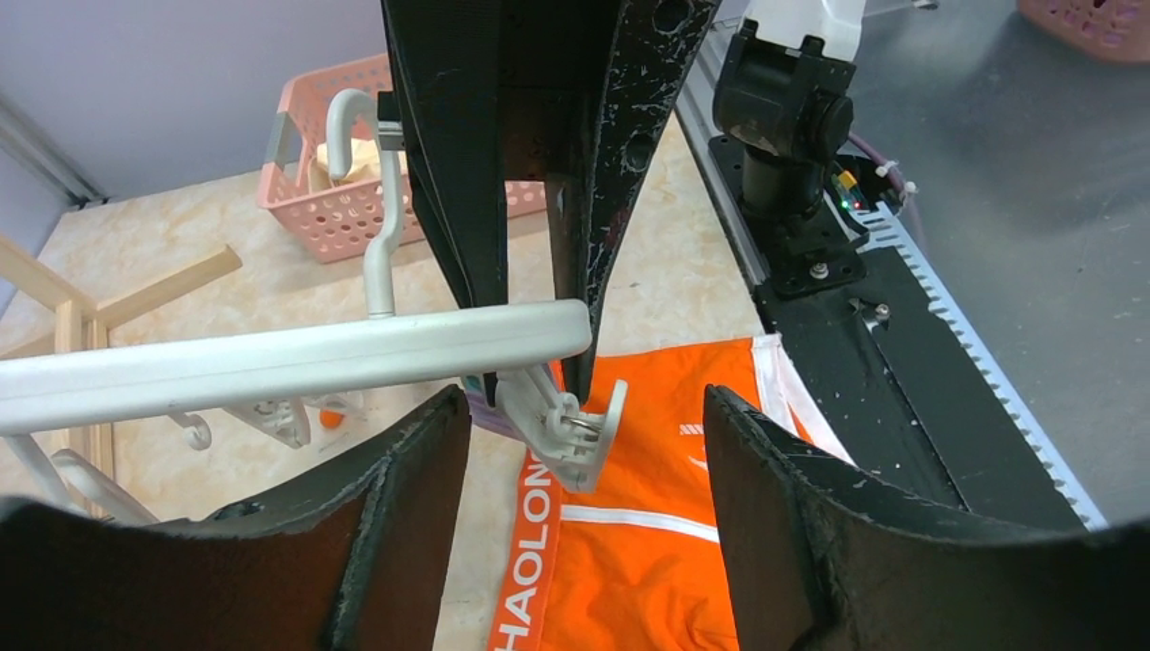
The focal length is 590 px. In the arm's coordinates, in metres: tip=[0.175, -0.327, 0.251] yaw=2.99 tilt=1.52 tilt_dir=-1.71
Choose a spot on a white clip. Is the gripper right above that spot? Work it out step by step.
White clip: at (568, 434)
Going straight down, the gripper lands at: (584, 401)
Gap right in the picture ~ -0.004 m
Gap up in the picture ~ -0.008 m
Picture right, in the arm's axes = (cos(yaw), sin(yaw)) = (cos(2.99), sin(2.99)) = (-0.989, 0.151)
Picture up, in the arm's axes = (-sin(yaw), cos(yaw)) = (-0.151, -0.989)
Move = gap right * picture right + gap up * picture up = -0.004 * (-0.989, 0.151) + (-0.008) * (-0.151, -0.989) = (0.005, 0.007) m
Target = tip + move = (0.175, -0.327) + (0.005, 0.007) = (0.180, -0.320) m
Length of the move = sqrt(0.005**2 + 0.007**2) = 0.009 m
Lined up (within 0.02 m)? 0.009 < 0.02, so yes
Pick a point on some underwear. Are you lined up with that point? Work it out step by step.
Underwear: at (616, 575)
Going straight down, the gripper lands at: (584, 401)
Gap right in the picture ~ -0.033 m (as if seen from straight overhead; perspective puts the point's pixel right of the landing spot)
Gap up in the picture ~ 0.015 m (as if seen from straight overhead; perspective puts the point's pixel below the landing spot)
Picture right, in the arm's axes = (cos(yaw), sin(yaw)) = (cos(2.99), sin(2.99)) = (-0.989, 0.151)
Picture up, in the arm's axes = (-sin(yaw), cos(yaw)) = (-0.151, -0.989)
Move = gap right * picture right + gap up * picture up = -0.033 * (-0.989, 0.151) + 0.015 * (-0.151, -0.989) = (0.030, -0.020) m
Target = tip + move = (0.175, -0.327) + (0.030, -0.020) = (0.205, -0.347) m
Length of the move = sqrt(0.030**2 + (-0.020)**2) = 0.036 m
Lined up (within 0.02 m)? 0.036 >= 0.02, so no
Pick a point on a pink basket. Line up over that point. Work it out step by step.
Pink basket: at (332, 217)
Going straight down, the gripper lands at: (584, 401)
Gap right in the picture ~ -0.263 m
Gap up in the picture ~ 0.306 m
Picture right, in the arm's axes = (cos(yaw), sin(yaw)) = (cos(2.99), sin(2.99)) = (-0.989, 0.151)
Picture up, in the arm's axes = (-sin(yaw), cos(yaw)) = (-0.151, -0.989)
Move = gap right * picture right + gap up * picture up = -0.263 * (-0.989, 0.151) + 0.306 * (-0.151, -0.989) = (0.214, -0.342) m
Target = tip + move = (0.175, -0.327) + (0.214, -0.342) = (0.389, -0.669) m
Length of the move = sqrt(0.214**2 + (-0.342)**2) = 0.403 m
Lined up before moving (within 0.02 m)? 0.403 >= 0.02, so no
